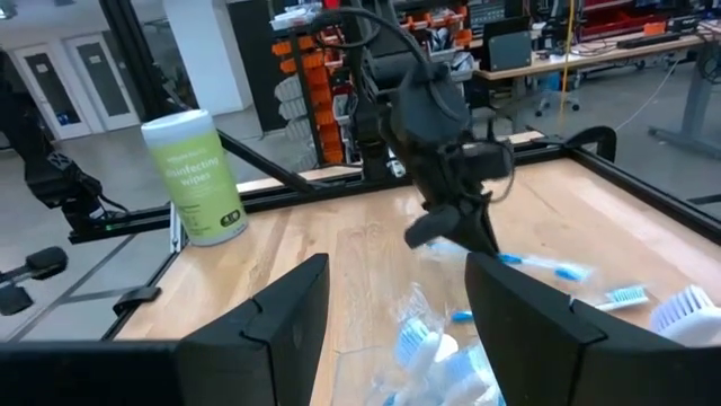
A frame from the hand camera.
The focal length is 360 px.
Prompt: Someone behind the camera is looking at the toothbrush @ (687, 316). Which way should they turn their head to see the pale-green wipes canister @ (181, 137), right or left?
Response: left

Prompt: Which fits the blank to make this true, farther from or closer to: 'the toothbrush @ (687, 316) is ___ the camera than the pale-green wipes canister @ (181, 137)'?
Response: closer to

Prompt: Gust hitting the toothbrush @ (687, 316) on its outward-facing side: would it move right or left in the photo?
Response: left

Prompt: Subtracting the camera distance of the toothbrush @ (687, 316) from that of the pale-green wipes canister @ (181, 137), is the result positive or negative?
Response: positive

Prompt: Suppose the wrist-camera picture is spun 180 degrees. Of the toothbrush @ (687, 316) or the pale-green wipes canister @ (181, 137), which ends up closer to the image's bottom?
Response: the pale-green wipes canister

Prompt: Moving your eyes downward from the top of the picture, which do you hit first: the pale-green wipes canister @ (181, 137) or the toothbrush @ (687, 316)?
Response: the pale-green wipes canister

